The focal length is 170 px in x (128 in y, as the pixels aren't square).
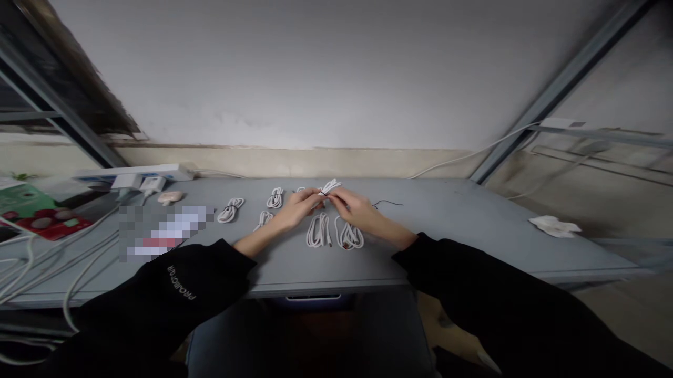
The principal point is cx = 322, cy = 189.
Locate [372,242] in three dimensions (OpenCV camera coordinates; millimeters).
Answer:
(94, 133, 314)

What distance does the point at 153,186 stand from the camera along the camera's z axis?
44.1cm

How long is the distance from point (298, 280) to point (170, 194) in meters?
0.41

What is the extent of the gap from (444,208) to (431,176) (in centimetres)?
23.0

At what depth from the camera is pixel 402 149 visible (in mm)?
511

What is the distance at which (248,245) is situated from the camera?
0.23 meters

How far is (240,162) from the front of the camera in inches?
19.84

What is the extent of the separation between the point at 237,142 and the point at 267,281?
17.86 inches

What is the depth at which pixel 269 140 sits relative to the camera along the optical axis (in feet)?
1.55

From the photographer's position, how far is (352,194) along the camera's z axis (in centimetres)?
26.8

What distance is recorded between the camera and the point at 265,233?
242 millimetres

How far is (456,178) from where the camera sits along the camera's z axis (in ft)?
1.95

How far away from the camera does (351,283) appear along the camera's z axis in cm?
23.4

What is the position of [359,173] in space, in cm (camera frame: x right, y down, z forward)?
(12.3, -7.1, 56.2)

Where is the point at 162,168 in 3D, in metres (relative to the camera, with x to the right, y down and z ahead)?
(-0.434, -0.074, 0.448)

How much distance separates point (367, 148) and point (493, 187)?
20.12 inches
